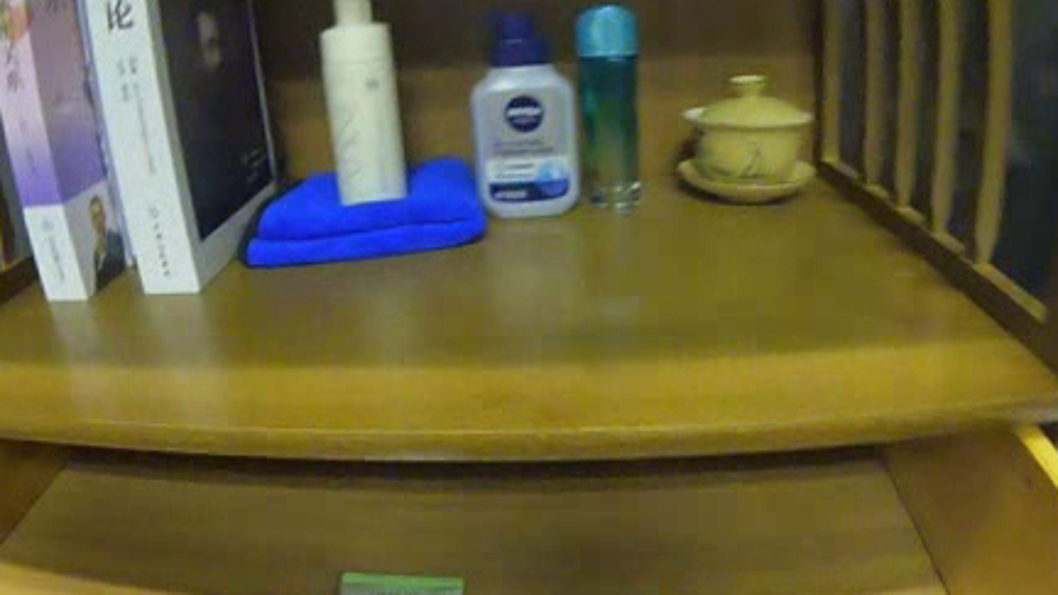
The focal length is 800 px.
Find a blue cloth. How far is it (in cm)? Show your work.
Pixel: (319, 231)
Edges: (257, 227), (475, 199)
Apparent span = sqrt((475 - 257)^2 + (227 - 199)^2) = 220 px
Physical span: about 12.4 cm
Distance from the camera = focal length * physical span / apparent span = 800 * 12.4 / 220 = 45.1 cm
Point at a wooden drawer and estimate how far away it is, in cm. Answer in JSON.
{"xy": [907, 561], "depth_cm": 31.5}
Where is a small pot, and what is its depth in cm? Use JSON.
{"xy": [745, 126], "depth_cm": 44.4}
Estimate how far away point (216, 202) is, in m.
0.439
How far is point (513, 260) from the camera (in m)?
0.418
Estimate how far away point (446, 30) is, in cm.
53.9
